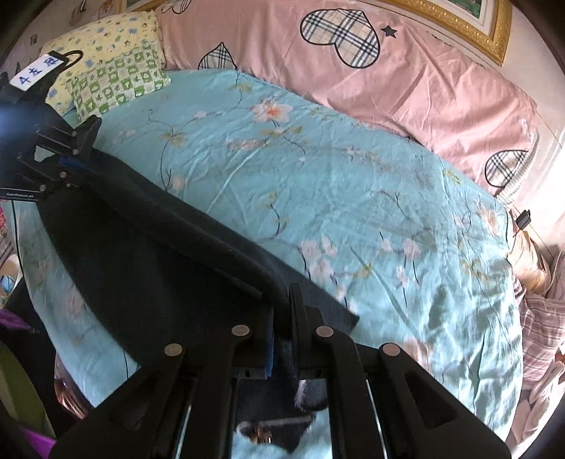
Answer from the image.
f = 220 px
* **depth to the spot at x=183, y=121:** 408 mm
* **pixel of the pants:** x=148, y=247
